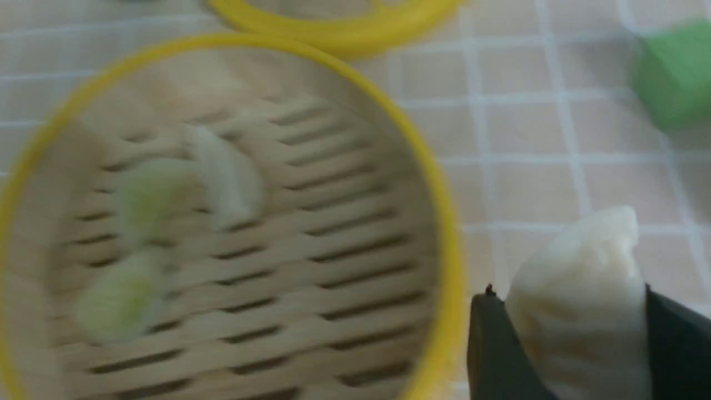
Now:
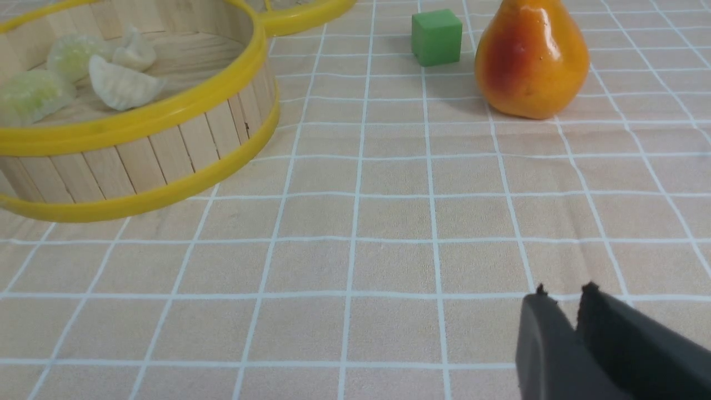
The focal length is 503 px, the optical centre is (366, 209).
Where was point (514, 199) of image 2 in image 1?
out of view
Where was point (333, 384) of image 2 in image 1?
out of view
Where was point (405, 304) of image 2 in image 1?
out of view
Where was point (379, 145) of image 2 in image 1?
hidden
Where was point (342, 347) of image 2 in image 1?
out of view
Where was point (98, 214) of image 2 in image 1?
out of view
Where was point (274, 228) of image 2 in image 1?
out of view
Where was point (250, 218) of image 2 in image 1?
out of view
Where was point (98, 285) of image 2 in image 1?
out of view
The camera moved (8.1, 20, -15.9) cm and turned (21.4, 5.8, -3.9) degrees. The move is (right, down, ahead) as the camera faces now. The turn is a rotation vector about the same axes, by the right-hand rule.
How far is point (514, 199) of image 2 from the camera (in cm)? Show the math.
Match in image 1: out of view, so can't triangulate
Depth ~ 32.0 cm
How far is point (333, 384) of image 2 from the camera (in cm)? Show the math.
Match in image 1: out of view, so can't triangulate
Depth ~ 23.4 cm
